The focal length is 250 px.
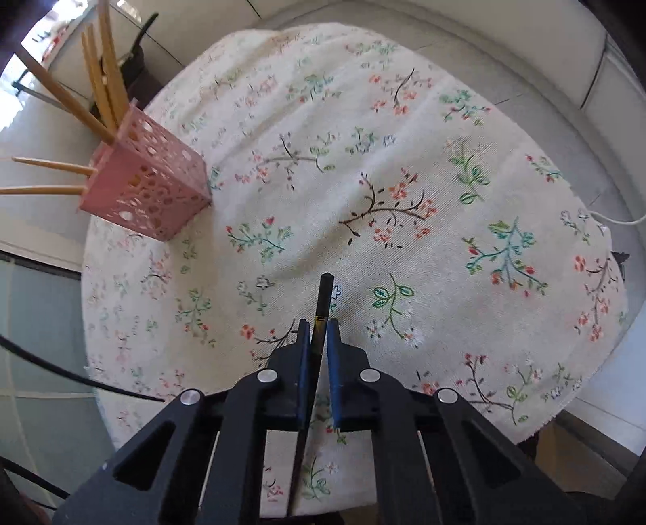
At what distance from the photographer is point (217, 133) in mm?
214

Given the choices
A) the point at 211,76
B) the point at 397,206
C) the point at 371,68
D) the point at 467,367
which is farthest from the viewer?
the point at 211,76

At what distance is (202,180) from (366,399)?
0.20 m

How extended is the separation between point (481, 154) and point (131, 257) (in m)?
0.35

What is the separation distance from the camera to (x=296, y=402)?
0.07 metres

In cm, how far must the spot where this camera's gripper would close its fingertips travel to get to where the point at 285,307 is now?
3.1

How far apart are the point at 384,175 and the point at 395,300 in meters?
0.07

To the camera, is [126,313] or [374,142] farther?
[126,313]

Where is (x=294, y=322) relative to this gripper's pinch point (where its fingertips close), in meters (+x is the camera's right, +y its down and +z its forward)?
(-0.015, -0.004, 0.014)

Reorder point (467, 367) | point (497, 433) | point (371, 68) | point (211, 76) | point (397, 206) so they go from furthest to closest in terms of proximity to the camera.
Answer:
point (211, 76), point (371, 68), point (397, 206), point (467, 367), point (497, 433)

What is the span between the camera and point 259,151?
0.599ft

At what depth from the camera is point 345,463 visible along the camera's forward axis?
11.3cm

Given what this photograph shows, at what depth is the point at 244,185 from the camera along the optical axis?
18.0cm

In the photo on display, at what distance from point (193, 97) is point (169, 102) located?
8.5 cm

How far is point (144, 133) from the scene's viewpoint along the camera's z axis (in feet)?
0.43

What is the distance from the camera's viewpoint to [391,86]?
15.1 centimetres

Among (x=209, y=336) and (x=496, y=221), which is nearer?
(x=496, y=221)

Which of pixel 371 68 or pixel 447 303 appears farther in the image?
pixel 371 68

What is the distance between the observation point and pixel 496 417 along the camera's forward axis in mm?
89

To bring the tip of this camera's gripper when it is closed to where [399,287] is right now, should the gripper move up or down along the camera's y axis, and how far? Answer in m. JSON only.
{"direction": "up", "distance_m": 0.025}

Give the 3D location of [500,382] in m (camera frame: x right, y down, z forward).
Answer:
(0.096, 0.061, 0.094)

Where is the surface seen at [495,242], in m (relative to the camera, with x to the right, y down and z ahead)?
(0.096, -0.014, 0.110)

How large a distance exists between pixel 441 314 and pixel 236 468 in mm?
113

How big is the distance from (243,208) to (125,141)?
0.338 feet

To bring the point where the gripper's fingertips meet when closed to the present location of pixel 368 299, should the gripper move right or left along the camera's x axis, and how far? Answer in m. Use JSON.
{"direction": "right", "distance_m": 0.025}

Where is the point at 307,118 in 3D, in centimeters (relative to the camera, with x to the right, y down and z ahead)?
(-0.9, -11.7, 17.2)

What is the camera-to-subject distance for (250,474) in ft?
0.14
